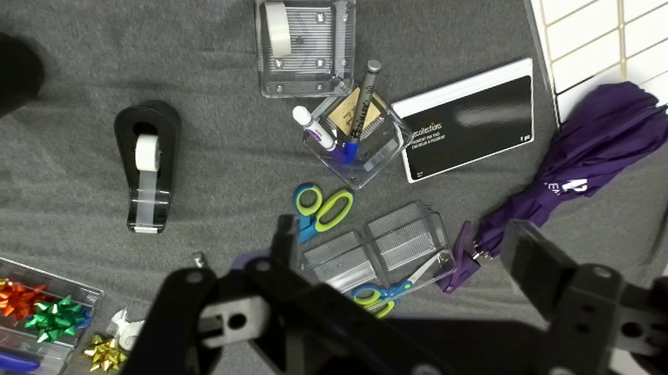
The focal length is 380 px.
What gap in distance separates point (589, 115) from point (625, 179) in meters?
0.190

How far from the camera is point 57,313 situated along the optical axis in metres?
0.543

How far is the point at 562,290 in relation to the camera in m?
0.122

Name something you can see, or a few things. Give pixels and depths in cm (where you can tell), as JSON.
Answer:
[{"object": "small clear box", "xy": [360, 173]}, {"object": "purple umbrella", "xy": [569, 157], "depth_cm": 55.9}, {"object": "black tape dispenser", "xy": [168, 157], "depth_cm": 46.3}, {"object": "purple-and-white marker", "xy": [318, 132], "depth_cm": 48.8}, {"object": "white tape roll", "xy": [279, 31], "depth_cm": 42.4}, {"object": "gray marker", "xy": [362, 106], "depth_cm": 48.1}]

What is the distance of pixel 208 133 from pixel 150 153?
8.0 cm

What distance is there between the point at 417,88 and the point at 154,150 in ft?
1.106

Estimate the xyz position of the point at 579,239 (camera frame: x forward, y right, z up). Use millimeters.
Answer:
(706, 452, -94)

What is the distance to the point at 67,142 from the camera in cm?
46.7

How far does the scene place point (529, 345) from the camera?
0.086m

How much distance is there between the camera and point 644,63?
55.3 centimetres

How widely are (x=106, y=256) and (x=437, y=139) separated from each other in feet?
1.648

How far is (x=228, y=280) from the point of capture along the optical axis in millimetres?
116

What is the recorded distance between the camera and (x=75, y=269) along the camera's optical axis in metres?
0.552

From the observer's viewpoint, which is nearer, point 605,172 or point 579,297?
point 579,297

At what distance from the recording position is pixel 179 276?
0.353 feet

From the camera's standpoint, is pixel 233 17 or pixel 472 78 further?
pixel 472 78

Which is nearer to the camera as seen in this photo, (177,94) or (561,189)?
(177,94)

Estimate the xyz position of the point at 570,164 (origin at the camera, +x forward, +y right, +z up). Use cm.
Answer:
(57.4, 35.4, 3.6)
